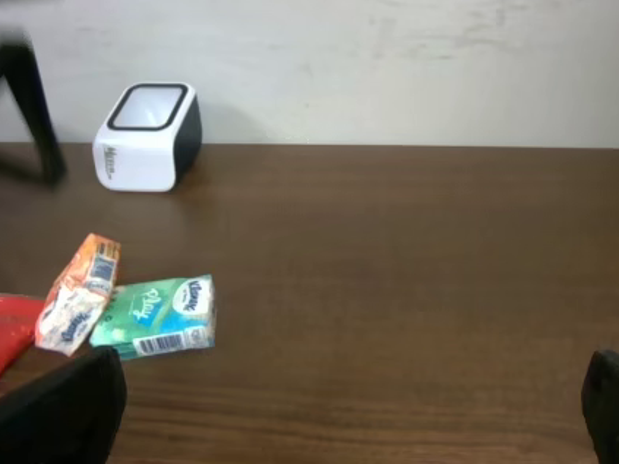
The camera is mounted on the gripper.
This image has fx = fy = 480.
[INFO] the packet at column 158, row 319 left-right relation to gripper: left
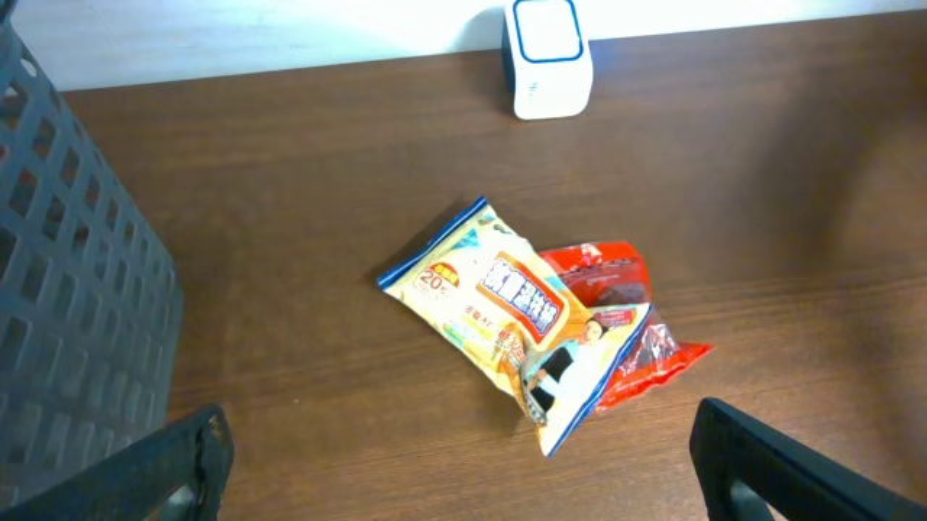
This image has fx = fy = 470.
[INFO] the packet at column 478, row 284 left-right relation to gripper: right
